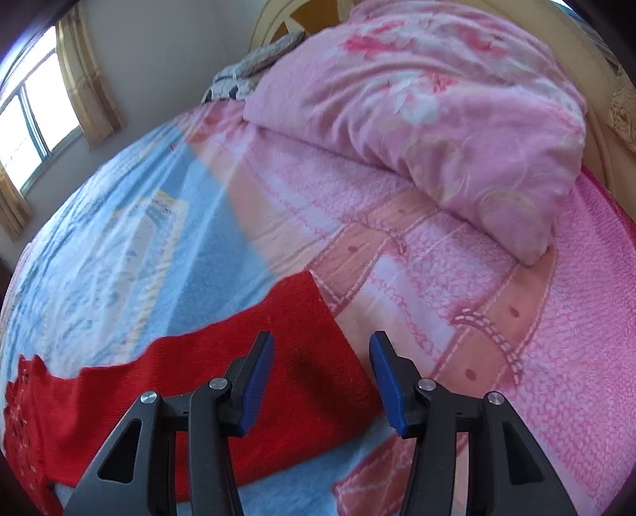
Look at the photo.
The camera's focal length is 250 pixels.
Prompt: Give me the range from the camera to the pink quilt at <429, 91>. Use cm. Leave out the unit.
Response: 16

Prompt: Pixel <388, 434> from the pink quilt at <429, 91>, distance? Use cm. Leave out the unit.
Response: 27

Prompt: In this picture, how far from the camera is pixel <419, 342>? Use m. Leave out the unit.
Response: 0.13

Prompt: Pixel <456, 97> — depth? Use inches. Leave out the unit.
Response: 6

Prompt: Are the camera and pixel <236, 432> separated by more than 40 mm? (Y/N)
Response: Y

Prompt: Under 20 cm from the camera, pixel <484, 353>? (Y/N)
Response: Y

